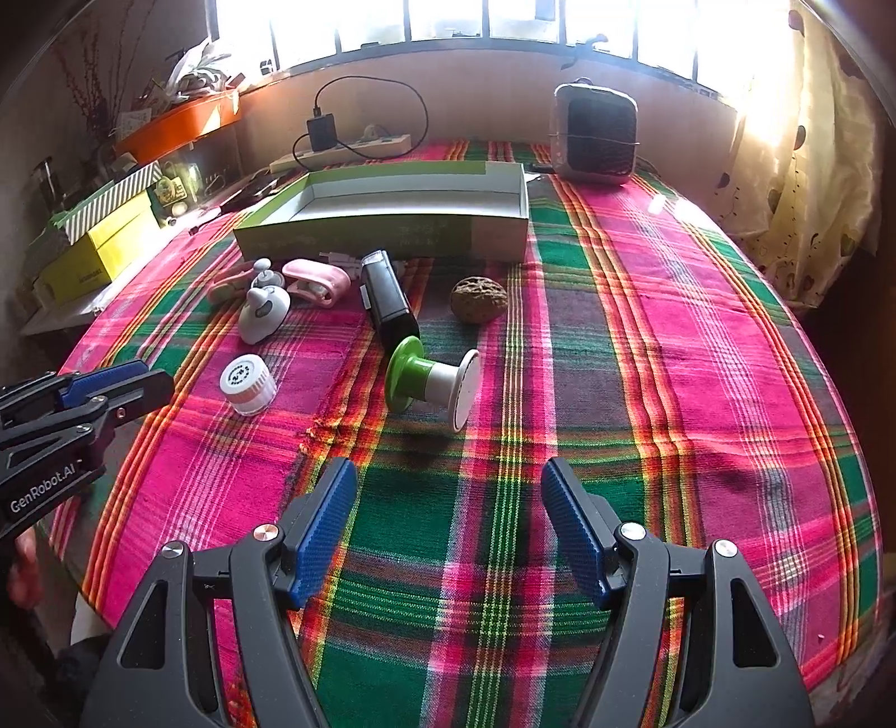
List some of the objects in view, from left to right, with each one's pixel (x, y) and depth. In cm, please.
1. white plastic bottle cap: [247, 382]; 14.5 cm
2. black power adapter: [322, 134]; 46.3 cm
3. white power strip: [392, 146]; 46.1 cm
4. black rectangular device: [393, 320]; 15.7 cm
5. green open cardboard box: [408, 209]; 30.0 cm
6. green and white spool: [411, 376]; 13.5 cm
7. brown walnut: [477, 300]; 17.1 cm
8. black and white speaker: [593, 136]; 30.7 cm

